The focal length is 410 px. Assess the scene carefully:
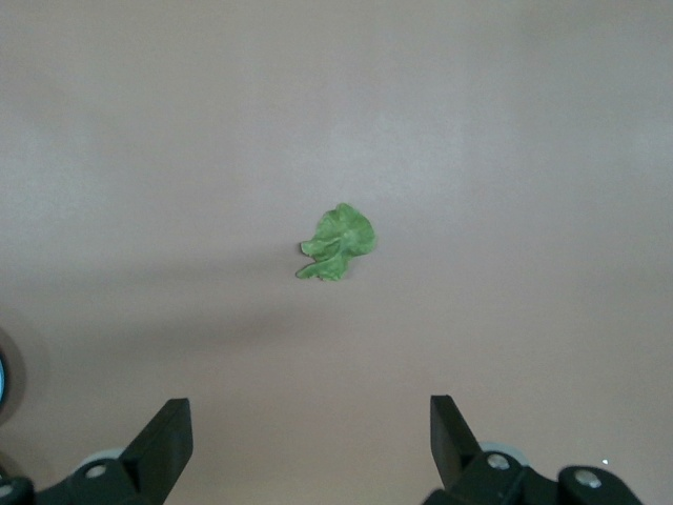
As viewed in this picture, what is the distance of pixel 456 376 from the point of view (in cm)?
64.0

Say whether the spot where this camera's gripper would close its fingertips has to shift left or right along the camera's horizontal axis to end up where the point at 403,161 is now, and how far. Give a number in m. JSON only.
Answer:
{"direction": "right", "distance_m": 0.105}

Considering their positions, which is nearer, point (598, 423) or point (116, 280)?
point (116, 280)

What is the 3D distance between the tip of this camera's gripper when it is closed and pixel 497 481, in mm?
83

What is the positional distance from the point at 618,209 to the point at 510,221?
0.17 m

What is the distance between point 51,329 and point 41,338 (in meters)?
0.02

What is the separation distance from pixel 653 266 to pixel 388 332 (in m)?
0.43

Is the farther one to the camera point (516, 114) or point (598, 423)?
point (598, 423)

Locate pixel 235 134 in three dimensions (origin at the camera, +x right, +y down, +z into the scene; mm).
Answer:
(-148, -171, 578)

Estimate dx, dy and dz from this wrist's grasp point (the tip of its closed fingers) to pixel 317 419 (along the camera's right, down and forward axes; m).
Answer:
(-0.024, 0.198, 0.471)

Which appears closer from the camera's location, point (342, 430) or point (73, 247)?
point (73, 247)

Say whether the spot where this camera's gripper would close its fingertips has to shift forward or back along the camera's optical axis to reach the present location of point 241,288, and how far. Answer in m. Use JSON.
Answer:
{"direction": "forward", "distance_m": 0.441}

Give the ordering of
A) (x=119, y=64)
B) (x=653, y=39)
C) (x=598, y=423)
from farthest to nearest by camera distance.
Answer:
1. (x=598, y=423)
2. (x=653, y=39)
3. (x=119, y=64)

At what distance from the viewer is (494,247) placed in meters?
0.62

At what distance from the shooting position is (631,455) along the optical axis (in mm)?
673

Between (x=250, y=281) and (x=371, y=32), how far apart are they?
39.8cm

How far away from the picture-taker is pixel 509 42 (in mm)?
584

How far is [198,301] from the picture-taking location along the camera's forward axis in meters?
0.60

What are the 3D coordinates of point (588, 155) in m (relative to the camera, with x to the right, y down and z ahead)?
(0.377, -0.150, 0.610)

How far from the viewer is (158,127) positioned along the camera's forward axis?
0.57 metres

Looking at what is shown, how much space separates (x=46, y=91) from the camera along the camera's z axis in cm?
55.6

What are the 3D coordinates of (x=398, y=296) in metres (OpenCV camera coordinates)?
(0.090, 0.064, 0.620)

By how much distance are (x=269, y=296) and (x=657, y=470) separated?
0.71m

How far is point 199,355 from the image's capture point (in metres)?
0.61

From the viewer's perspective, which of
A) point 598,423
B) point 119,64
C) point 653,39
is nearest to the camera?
point 119,64

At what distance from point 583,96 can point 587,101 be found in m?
0.01

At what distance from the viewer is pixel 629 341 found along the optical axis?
64.9cm
